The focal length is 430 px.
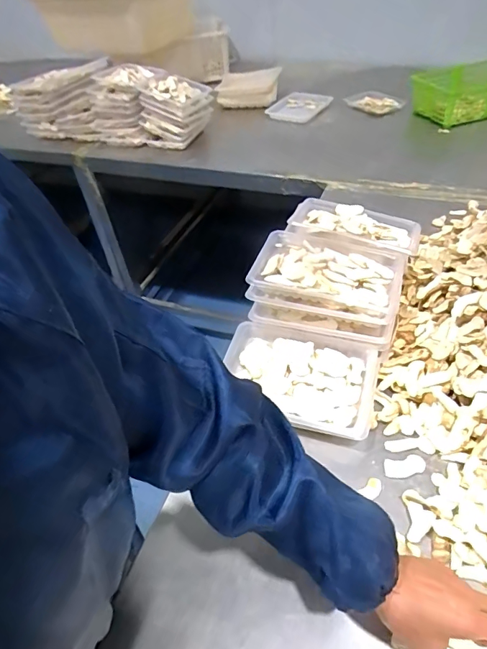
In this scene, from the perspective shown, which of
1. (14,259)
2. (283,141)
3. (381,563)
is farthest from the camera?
(283,141)

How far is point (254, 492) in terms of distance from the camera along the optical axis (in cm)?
35.6

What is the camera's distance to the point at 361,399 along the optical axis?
0.58 m

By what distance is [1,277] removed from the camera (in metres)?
0.18

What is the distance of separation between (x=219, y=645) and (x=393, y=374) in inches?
15.77

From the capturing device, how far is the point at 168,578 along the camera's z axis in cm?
46.9

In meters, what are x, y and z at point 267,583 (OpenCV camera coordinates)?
(0.026, 0.281, 0.460)

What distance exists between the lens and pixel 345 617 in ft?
1.41

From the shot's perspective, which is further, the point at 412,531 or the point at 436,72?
the point at 436,72

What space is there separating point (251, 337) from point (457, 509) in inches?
13.99

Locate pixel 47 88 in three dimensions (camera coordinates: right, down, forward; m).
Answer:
(-0.593, -0.718, 1.370)

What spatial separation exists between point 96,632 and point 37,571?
0.388ft

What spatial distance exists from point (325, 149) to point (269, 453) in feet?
4.25

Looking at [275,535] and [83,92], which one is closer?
[275,535]

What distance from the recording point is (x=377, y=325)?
1.967 ft

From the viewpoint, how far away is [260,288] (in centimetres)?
62.3

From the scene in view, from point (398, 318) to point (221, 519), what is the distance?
45.5 centimetres

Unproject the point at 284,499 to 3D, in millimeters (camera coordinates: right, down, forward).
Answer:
(34, 144, 352)

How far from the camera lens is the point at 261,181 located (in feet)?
3.93

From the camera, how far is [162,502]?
52.9cm

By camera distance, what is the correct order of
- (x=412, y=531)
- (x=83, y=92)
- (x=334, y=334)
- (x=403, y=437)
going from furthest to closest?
(x=83, y=92) → (x=334, y=334) → (x=403, y=437) → (x=412, y=531)

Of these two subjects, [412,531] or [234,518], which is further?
[412,531]

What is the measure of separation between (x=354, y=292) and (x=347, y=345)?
0.08m
